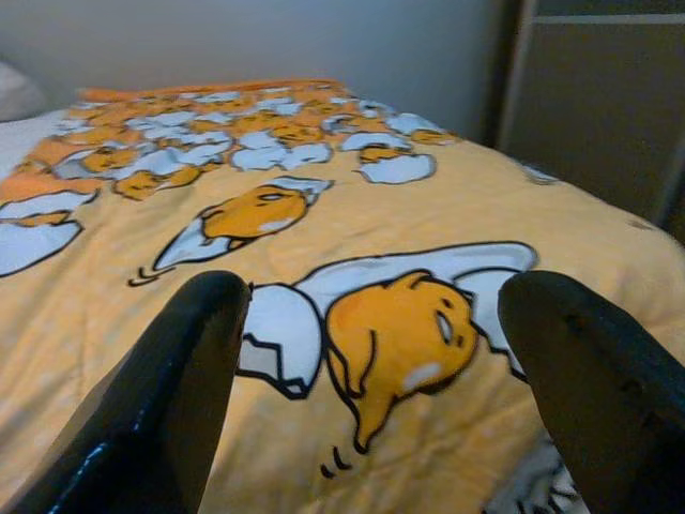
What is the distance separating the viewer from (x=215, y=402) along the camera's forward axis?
8.4 centimetres

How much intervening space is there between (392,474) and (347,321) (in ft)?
0.437

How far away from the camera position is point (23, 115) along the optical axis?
106.8 centimetres

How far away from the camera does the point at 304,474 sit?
0.332 m

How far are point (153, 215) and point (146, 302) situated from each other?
186 mm

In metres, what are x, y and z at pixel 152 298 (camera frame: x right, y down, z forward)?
(-0.168, 0.041, 0.389)

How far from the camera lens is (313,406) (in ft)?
1.110

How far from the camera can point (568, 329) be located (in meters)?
0.078

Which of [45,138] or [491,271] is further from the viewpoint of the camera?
[45,138]

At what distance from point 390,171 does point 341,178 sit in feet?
0.251

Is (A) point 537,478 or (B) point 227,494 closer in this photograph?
(B) point 227,494

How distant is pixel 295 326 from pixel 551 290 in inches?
11.76

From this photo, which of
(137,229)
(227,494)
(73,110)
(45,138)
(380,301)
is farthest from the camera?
(73,110)

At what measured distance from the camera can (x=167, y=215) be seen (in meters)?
0.535

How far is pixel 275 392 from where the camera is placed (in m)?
0.334

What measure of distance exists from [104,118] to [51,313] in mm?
805

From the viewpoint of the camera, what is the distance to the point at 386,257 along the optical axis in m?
0.447

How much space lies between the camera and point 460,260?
0.442 metres

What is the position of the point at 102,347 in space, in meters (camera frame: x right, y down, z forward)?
(-0.186, 0.074, 0.339)

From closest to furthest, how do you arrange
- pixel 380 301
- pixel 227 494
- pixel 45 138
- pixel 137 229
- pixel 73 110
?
pixel 227 494, pixel 380 301, pixel 137 229, pixel 45 138, pixel 73 110

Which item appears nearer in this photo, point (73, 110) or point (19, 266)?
point (19, 266)

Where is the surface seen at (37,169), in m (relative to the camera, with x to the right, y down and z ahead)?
(-0.499, -0.138, 0.714)

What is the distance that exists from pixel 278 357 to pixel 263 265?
0.378ft
